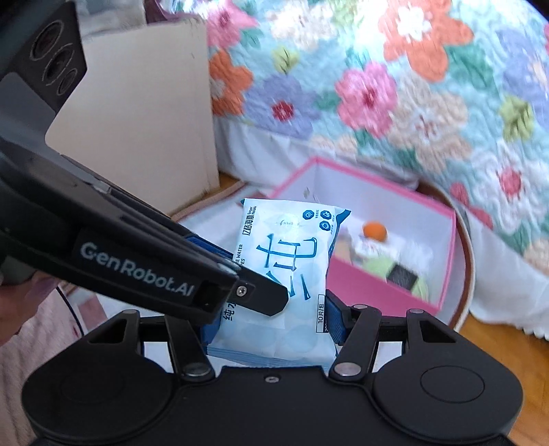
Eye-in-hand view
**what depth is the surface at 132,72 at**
Around 30.8 cm.

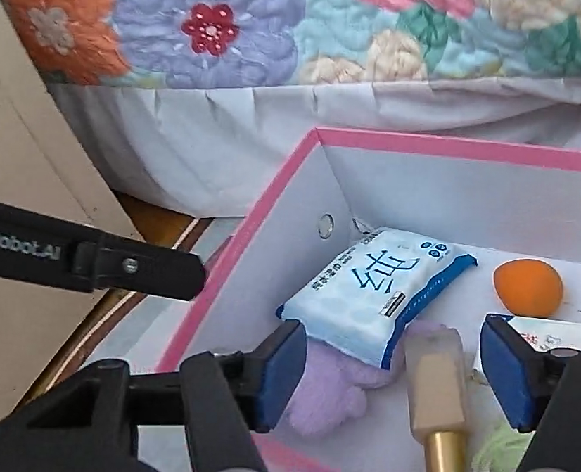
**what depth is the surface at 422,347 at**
Around 31.4 cm.

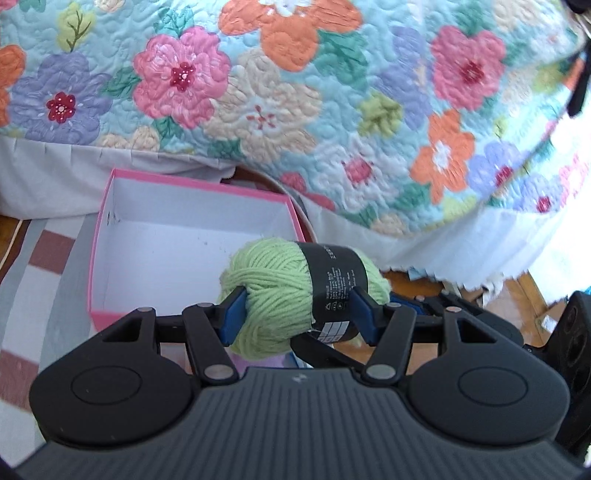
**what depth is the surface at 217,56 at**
Around 29.7 cm.

